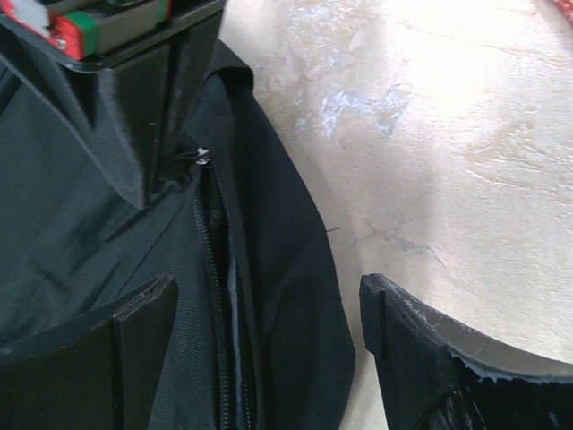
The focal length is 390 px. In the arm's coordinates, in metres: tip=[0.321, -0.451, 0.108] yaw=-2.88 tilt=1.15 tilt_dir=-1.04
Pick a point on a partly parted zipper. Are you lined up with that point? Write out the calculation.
Partly parted zipper: pixel (227, 345)
Where the gripper would land, going straight down: (357, 294)
Error right in the picture ~ -0.057 m
Error up in the picture ~ -0.028 m
Picture right, in the arm's axes = (cos(yaw), sin(yaw)) = (cos(-2.88), sin(-2.88)) = (-0.966, -0.259)
Picture up, in the arm's axes = (-sin(yaw), cos(yaw)) = (0.259, -0.966)
Move = error right * picture right + error up * picture up = -0.057 * (-0.966, -0.259) + (-0.028) * (0.259, -0.966) = (0.048, 0.042) m
Target = tip + move = (0.321, -0.451) + (0.048, 0.042) = (0.369, -0.409) m
Distance to move = sqrt(0.048**2 + 0.042**2) = 0.064 m
Lined up (within 0.02 m)? 0.064 >= 0.02, so no
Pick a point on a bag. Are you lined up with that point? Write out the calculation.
Bag: pixel (56, 221)
Where the gripper would land, going straight down: (357, 294)
Error right in the picture ~ -0.234 m
Error up in the picture ~ 0.061 m
Picture right, in the arm's axes = (cos(yaw), sin(yaw)) = (cos(-2.88), sin(-2.88)) = (-0.966, -0.259)
Picture up, in the arm's axes = (-sin(yaw), cos(yaw)) = (0.259, -0.966)
Move = error right * picture right + error up * picture up = -0.234 * (-0.966, -0.259) + 0.061 * (0.259, -0.966) = (0.242, 0.002) m
Target = tip + move = (0.321, -0.451) + (0.242, 0.002) = (0.563, -0.449) m
Distance to move = sqrt(0.242**2 + 0.002**2) = 0.242 m
Lined up (within 0.02 m)? 0.242 >= 0.02, so no
